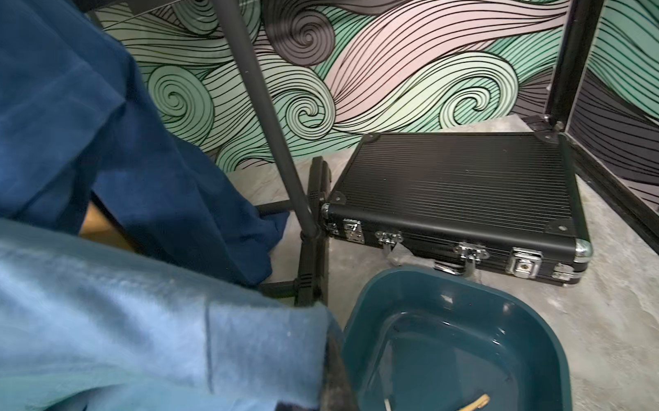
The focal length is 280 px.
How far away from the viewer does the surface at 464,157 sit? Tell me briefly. 43.6 cm, roughly.
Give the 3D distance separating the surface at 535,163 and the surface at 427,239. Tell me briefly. Best guess: 19.0 cm.
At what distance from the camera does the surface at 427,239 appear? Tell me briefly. Close to 36.3 cm.
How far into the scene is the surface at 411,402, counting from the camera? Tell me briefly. Maybe 28.4 cm.
